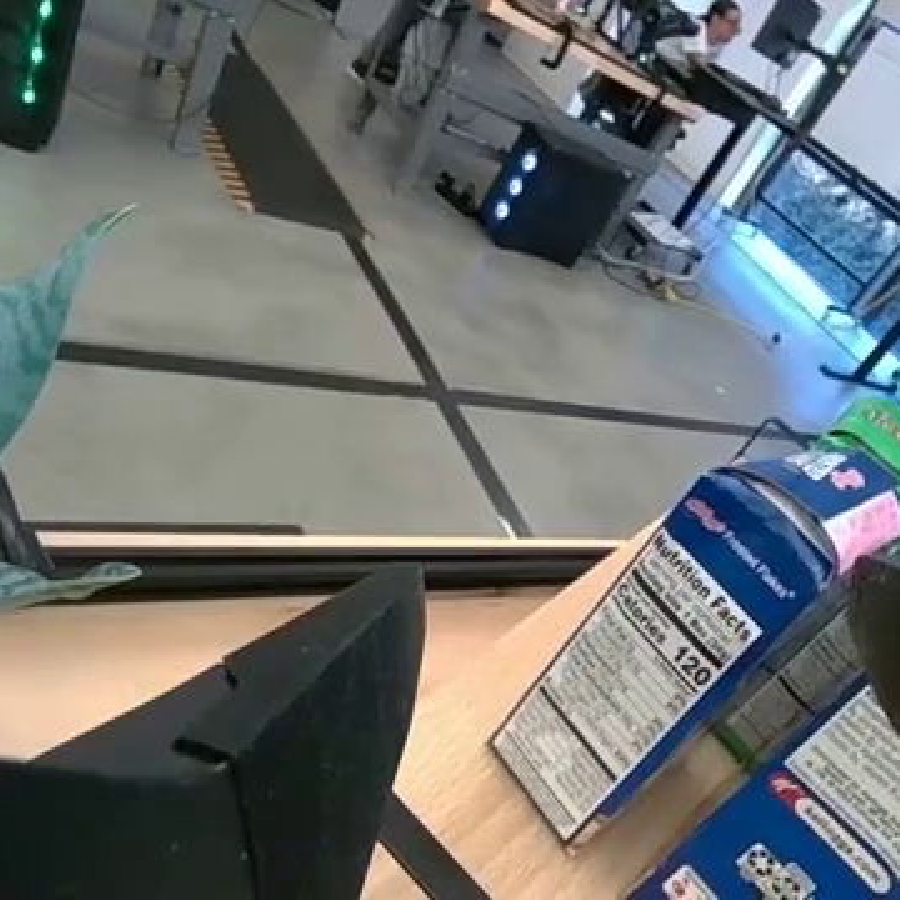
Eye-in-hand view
(1) If the hand keeps moving straight where it points, how far until the fingertips are level with the blue box near [831, 828]? Answer in a sentence.
Solution: Along where the gripper points, the separation between its tips and the blue box near [831, 828] is 6.2 centimetres.
(2) Shift needed to aim at the blue box near [831, 828], excluding any forward motion? Answer in a sentence.
Solution: To point right at the blue box near [831, 828], I need to shift 5.7 centimetres right and 10.2 centimetres down.
